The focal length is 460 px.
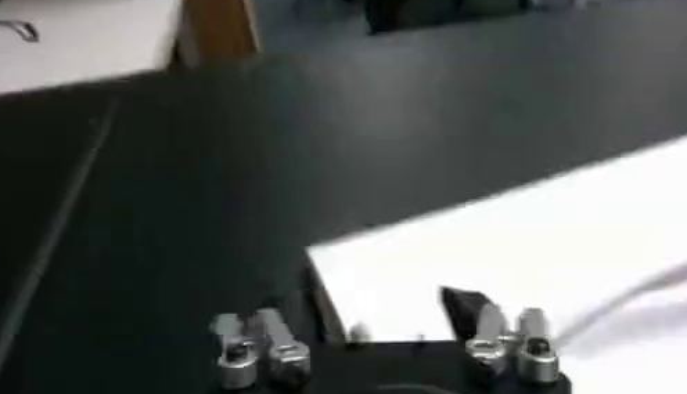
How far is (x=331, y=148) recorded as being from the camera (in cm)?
42.7

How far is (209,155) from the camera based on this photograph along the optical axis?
0.437 metres

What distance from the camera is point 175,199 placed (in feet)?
1.282

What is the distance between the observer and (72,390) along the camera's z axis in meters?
0.267

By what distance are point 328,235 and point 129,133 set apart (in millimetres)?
272

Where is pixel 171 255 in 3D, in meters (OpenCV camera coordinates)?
(-0.128, 0.043, 0.341)

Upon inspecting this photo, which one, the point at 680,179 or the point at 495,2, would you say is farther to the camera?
the point at 495,2

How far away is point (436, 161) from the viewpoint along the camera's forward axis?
1.305 feet

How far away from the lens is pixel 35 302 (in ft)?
1.047

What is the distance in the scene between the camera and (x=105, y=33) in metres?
0.762

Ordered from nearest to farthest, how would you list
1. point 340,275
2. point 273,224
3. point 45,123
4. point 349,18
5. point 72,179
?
point 340,275 < point 273,224 < point 72,179 < point 45,123 < point 349,18

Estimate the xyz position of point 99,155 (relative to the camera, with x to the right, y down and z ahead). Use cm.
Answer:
(-24.1, -4.1, 45.4)

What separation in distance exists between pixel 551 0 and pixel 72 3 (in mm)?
2672

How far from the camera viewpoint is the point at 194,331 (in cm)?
29.0

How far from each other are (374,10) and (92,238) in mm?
1635

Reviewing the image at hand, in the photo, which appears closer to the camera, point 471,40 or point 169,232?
point 169,232

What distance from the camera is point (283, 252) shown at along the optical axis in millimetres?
334

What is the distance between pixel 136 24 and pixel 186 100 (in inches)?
14.43

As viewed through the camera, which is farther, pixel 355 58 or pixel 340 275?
pixel 355 58

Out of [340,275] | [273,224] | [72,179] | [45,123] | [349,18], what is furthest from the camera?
[349,18]

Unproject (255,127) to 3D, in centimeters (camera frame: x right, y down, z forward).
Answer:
(-8.9, -7.1, 46.7)

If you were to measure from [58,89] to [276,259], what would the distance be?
17.27 inches

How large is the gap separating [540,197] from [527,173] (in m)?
0.055
